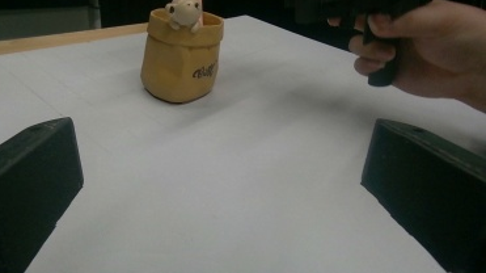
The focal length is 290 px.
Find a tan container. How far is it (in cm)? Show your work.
Location: (182, 51)
Opposite edges: (175, 101), (185, 27)
Size in the image = sqrt((185 - 175)^2 + (101 - 27)^2) = 75 px
Physical size ≈ 7.1 cm
Distance from the camera = focal length * physical size / size in the image = 290 * 7.1 / 75 = 27.5 cm
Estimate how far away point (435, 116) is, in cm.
38.3
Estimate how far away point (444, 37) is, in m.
0.245
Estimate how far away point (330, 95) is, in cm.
38.1
